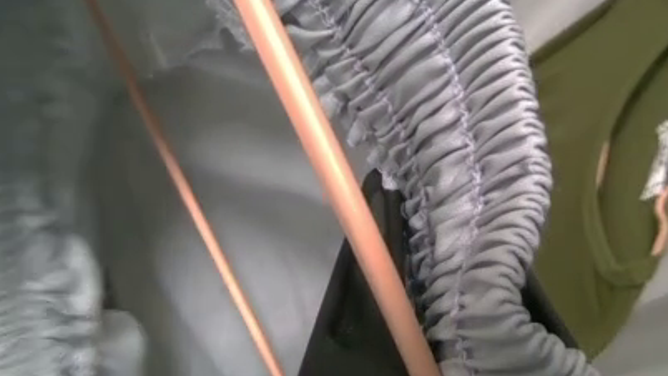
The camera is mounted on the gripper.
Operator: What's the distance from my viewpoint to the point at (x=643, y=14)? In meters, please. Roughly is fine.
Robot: The point at (x=643, y=14) appears at a camera distance of 0.45 m.
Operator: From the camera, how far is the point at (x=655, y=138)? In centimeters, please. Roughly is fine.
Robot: The point at (x=655, y=138) has a depth from the camera of 36 cm.
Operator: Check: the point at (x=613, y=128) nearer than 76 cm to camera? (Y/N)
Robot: Y
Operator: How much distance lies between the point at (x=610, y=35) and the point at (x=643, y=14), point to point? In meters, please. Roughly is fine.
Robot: The straight-line distance between the point at (x=610, y=35) and the point at (x=643, y=14) is 0.03 m.
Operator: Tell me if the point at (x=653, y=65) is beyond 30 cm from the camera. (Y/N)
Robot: Y
